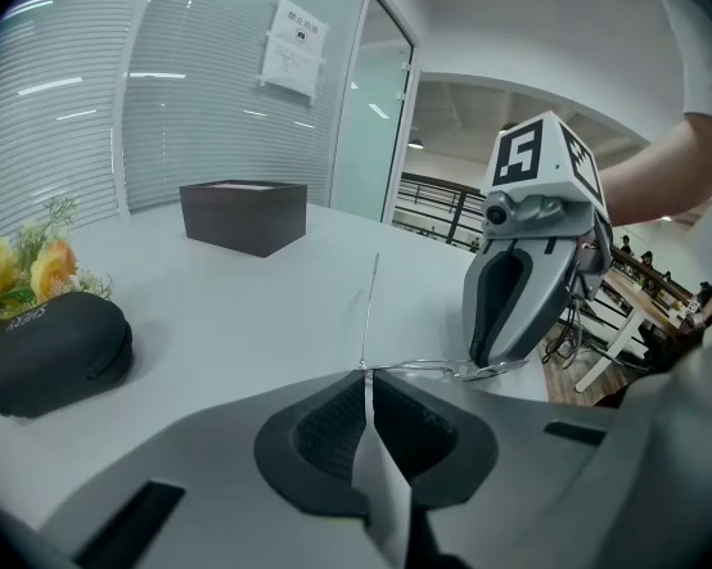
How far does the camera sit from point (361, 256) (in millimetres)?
330

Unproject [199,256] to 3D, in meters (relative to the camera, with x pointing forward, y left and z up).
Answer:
(0.256, 0.243, 0.042)

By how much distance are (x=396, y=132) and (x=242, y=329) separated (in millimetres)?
2319

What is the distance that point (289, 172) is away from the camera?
932 mm

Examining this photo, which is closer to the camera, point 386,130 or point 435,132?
point 386,130

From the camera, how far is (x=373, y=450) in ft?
0.319

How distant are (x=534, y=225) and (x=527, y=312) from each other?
0.073 meters

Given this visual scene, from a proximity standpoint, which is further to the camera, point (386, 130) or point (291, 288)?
point (386, 130)

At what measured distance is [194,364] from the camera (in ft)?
0.403

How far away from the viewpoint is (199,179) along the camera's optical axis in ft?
1.920

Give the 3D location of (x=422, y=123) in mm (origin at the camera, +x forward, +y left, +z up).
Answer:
(3058, -1294, 3234)

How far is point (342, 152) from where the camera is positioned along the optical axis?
116.6cm

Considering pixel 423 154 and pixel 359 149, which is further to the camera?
pixel 423 154

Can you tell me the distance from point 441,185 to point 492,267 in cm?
229.2

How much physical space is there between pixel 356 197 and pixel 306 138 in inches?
30.76

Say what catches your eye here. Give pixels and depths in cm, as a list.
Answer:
- box (244,217): 25.1 cm

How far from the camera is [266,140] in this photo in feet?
2.416

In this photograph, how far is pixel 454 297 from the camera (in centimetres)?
25.3
